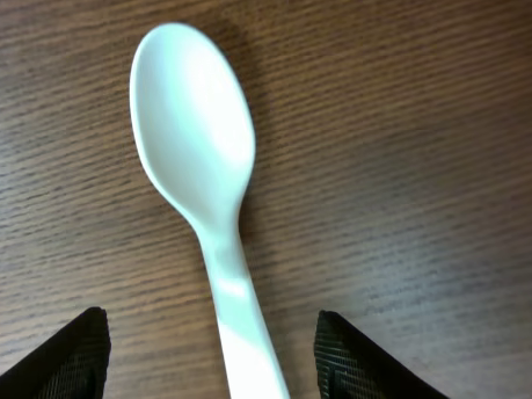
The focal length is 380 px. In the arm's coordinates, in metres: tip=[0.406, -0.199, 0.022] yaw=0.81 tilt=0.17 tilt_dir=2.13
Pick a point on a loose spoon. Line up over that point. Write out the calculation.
Loose spoon: pixel (196, 120)
Where the gripper would land: (208, 286)
Offset right in the picture ≈ -0.003 m
Offset up in the picture ≈ 0.050 m
Picture right, in the arm's axes = (cos(yaw), sin(yaw)) = (cos(0.81), sin(0.81)) = (0.689, 0.724)
Picture up, in the arm's axes = (-sin(yaw), cos(yaw)) = (-0.724, 0.689)
Move = offset right × picture right + offset up × picture up = -0.003 × (0.689, 0.724) + 0.050 × (-0.724, 0.689) = (-0.038, 0.032) m
Goal = tip + move = (0.406, -0.199) + (-0.038, 0.032) = (0.368, -0.167) m
Length of the move = √((-0.038)² + 0.032²) = 0.050 m
Lined up before moving (within 0.02 m)? 0.050 ≥ 0.02, so no
